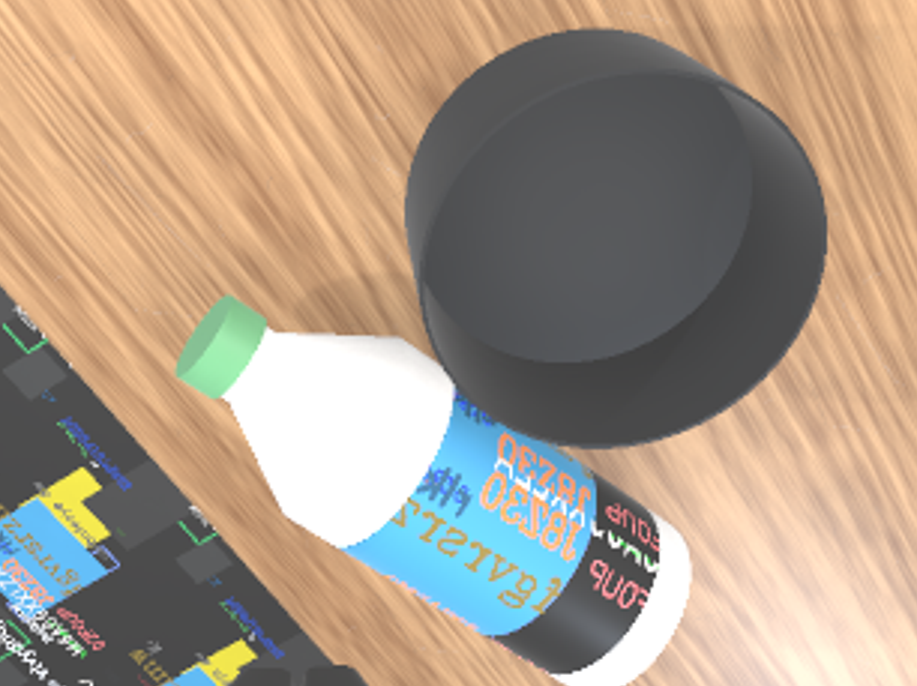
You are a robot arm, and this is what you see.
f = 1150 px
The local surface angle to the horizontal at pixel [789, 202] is 89 degrees.
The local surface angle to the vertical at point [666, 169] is 90 degrees.
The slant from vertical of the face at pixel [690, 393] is 1 degree.
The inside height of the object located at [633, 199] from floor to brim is 52 millimeters.
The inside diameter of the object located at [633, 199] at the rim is 115 millimeters.
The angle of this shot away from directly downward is 28 degrees.
